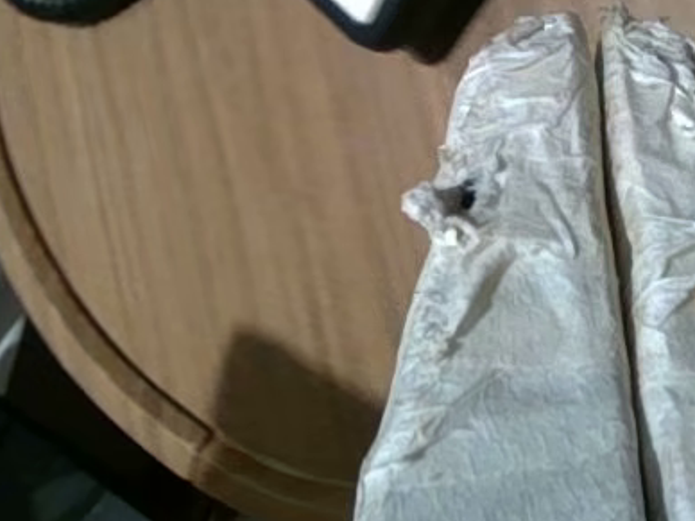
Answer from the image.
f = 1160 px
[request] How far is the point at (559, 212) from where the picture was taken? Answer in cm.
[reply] 9.2 cm.
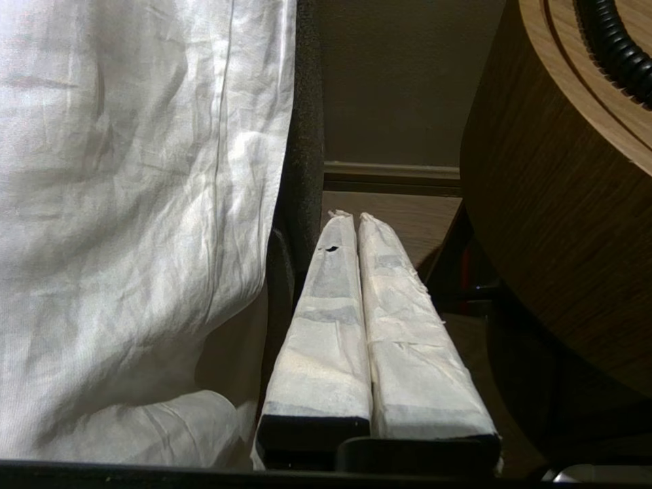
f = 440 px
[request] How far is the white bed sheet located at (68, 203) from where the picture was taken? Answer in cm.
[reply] 16.0 cm.
